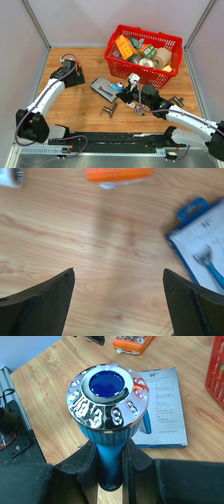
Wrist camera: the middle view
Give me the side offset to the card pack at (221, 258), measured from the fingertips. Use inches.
Estimate: 6.8 in to the right.
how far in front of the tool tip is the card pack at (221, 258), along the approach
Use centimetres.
Estimated 7.3 cm.
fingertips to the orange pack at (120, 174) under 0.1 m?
Nope
